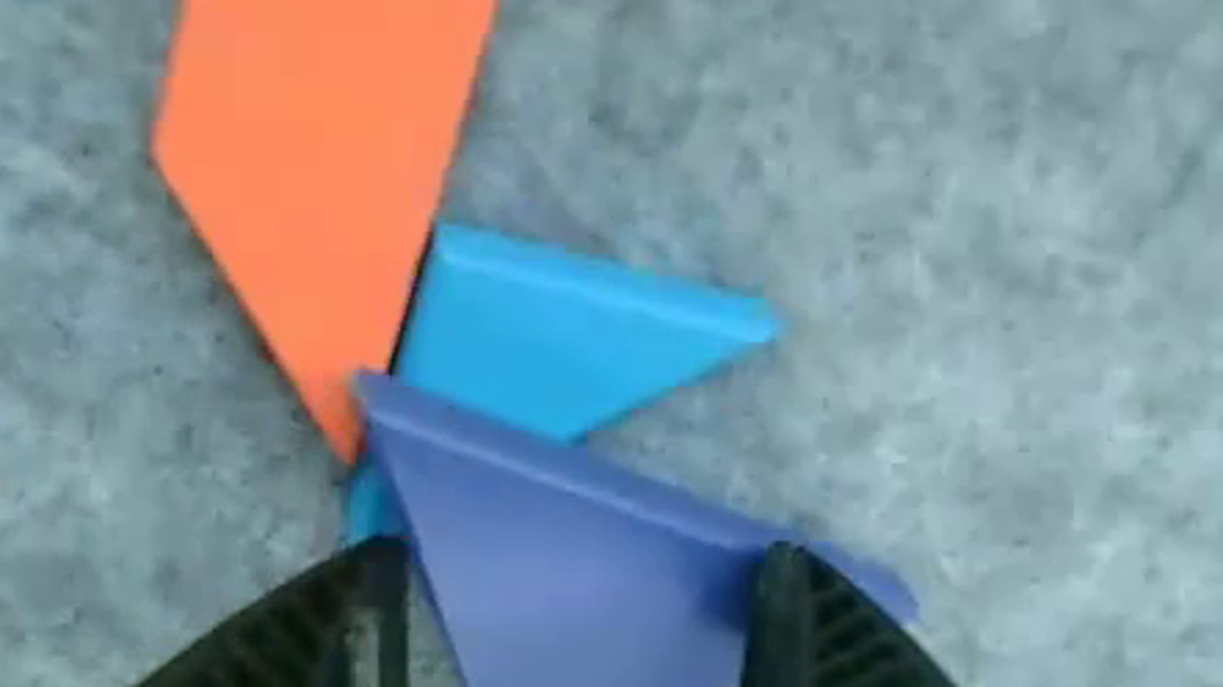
Query: longest dimension the blue triangle at pixel <567, 346>
A rough figure will do.
Result: 0.03 m.
Query: distance between the orange parallelogram at pixel <324, 42> and the purple triangle at pixel <594, 594>? A rough figure will do.
Result: 0.06 m.
